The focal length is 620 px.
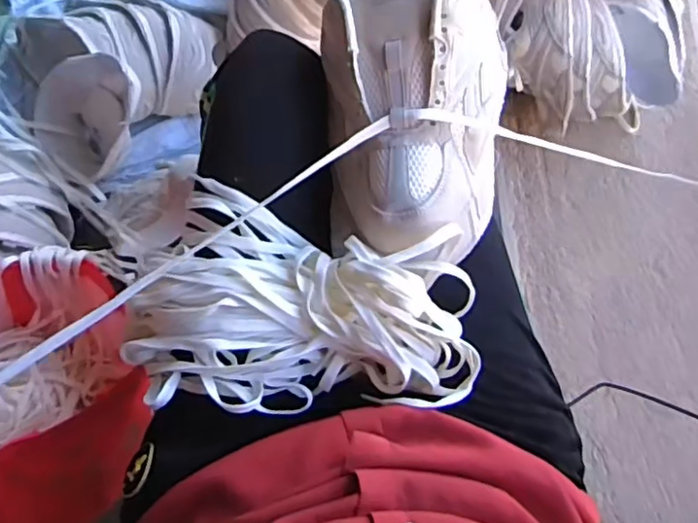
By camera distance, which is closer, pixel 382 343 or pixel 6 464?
pixel 382 343

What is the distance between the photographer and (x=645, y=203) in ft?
3.09

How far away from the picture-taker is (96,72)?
800 mm

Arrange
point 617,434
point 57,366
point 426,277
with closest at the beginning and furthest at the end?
point 426,277
point 57,366
point 617,434

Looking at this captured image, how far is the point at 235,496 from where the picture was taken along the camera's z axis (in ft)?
1.30

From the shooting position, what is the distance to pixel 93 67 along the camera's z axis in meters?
0.79

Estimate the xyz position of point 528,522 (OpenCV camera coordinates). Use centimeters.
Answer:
(11.0, 16.0, 38.0)

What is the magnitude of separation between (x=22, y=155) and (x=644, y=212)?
2.921 ft

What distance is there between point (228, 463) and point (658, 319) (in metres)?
0.75

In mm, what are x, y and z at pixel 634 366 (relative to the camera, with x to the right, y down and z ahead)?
(421, 156, 917)

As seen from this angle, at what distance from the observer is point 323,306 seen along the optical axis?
1.419 feet

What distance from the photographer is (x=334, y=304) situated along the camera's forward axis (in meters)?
0.44

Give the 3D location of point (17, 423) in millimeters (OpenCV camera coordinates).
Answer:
(-359, 176, 675)

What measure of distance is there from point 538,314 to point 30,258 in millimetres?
694

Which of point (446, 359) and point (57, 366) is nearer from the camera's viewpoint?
point (446, 359)

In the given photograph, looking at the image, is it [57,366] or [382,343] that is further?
[57,366]

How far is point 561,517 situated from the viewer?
15.90 inches

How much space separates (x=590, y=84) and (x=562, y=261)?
262mm

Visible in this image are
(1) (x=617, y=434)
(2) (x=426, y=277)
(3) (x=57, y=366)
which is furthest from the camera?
(1) (x=617, y=434)

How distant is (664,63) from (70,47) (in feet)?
2.77

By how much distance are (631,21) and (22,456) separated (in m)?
0.91

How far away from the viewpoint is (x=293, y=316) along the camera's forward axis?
1.425 feet

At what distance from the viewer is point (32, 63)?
3.024ft
